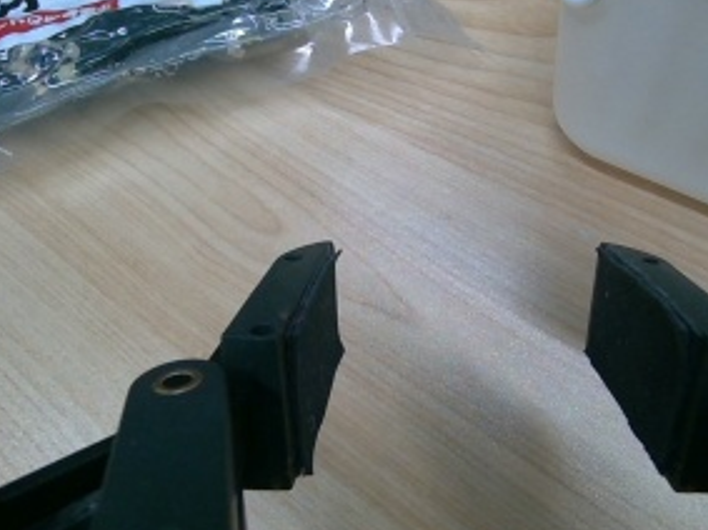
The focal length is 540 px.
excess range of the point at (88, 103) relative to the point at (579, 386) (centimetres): 7.6
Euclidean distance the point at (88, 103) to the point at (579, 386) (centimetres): 18.8
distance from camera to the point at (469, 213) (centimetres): 15.6
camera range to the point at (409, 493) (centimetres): 12.2
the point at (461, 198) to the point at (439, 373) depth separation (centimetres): 2.4
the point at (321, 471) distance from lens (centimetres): 12.8
